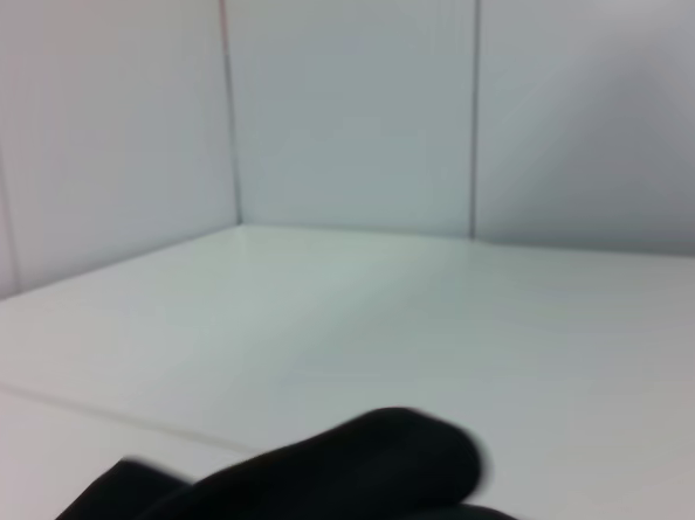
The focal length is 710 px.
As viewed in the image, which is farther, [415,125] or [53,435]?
[415,125]

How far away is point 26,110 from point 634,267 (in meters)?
0.723

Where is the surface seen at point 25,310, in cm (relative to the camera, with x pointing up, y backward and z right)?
(-5.5, -78.0, -35.1)

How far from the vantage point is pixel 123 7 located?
0.916 meters

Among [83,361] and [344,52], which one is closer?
[83,361]

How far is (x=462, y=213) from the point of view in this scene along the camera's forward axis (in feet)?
3.183

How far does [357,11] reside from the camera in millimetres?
966

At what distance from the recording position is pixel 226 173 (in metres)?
1.121

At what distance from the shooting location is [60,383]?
0.574m

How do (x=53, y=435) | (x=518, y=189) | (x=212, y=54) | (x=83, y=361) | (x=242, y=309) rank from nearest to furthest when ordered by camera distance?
(x=53, y=435) → (x=83, y=361) → (x=242, y=309) → (x=518, y=189) → (x=212, y=54)

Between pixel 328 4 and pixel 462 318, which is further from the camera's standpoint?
pixel 328 4

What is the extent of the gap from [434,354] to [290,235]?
538 mm

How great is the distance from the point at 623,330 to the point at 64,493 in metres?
0.465

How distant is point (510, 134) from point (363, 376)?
1.568ft

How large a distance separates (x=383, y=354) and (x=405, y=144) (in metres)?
0.458

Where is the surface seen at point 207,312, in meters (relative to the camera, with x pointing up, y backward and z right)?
(-0.055, -0.737, -0.145)

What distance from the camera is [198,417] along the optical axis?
50.1cm

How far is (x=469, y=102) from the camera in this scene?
923 millimetres

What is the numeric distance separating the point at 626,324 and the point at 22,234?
0.670 meters

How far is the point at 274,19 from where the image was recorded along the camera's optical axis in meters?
1.032

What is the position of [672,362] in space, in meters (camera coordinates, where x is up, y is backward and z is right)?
(-0.080, -0.553, 0.251)

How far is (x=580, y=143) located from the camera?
867mm

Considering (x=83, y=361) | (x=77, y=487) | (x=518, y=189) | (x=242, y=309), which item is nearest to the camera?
(x=77, y=487)
